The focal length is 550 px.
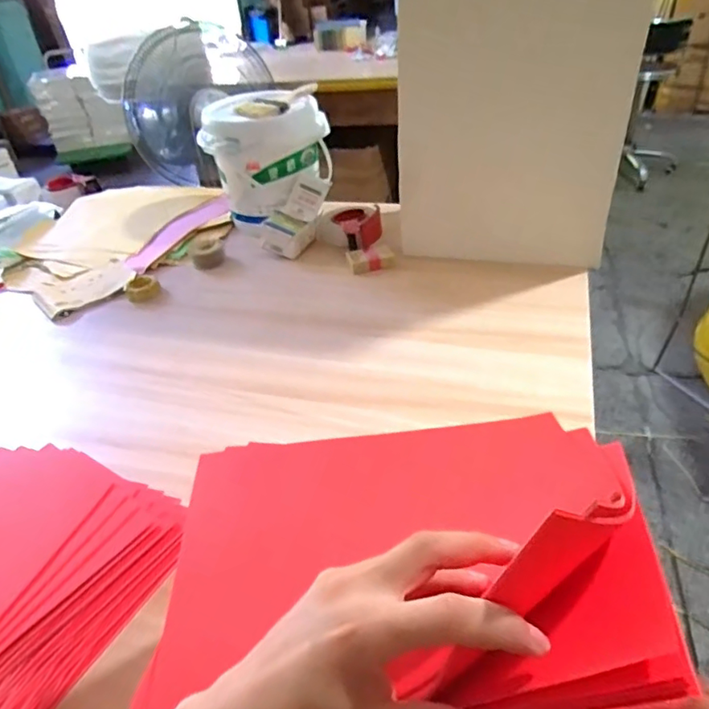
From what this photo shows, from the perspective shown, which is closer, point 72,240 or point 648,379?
point 72,240

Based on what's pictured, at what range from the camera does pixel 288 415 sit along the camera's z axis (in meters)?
0.816

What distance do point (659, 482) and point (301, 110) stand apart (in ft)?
4.560

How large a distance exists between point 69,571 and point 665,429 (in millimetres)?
1730

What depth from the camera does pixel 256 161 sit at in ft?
3.787

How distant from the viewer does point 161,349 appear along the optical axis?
94.4cm

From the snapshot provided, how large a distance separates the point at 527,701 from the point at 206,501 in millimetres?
266

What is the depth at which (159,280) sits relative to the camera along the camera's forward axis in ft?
3.686

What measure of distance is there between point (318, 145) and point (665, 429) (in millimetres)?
1357

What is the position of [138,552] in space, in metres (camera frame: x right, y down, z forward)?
(-0.220, 0.202, 0.563)

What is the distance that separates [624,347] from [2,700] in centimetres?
212.1

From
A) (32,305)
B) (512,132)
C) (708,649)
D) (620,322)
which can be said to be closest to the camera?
(512,132)

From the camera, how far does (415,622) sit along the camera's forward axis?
248 mm

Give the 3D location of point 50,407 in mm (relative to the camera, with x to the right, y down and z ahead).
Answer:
(-466, 81, 847)

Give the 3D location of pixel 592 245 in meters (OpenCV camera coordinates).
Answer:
(0.426, -0.195, 0.989)

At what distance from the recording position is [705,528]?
1.445m

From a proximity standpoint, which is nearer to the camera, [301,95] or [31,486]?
[31,486]

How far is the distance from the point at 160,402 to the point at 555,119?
31.42 inches

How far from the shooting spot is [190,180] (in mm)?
2654

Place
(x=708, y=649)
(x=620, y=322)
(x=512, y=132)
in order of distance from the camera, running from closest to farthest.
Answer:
(x=512, y=132) → (x=708, y=649) → (x=620, y=322)

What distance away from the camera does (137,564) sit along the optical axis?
22.12 inches

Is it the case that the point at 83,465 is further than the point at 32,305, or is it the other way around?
the point at 32,305

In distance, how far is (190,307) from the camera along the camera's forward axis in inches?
41.05
